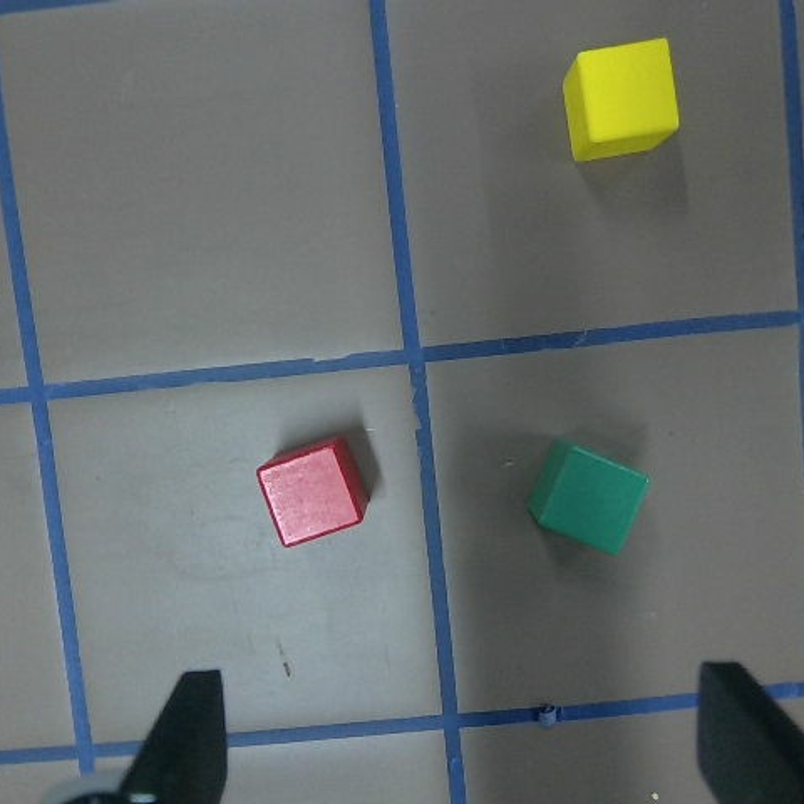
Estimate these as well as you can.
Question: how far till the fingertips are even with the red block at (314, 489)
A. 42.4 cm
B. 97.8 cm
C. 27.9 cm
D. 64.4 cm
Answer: C.

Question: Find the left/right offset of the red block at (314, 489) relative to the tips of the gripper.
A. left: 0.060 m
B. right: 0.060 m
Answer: A.

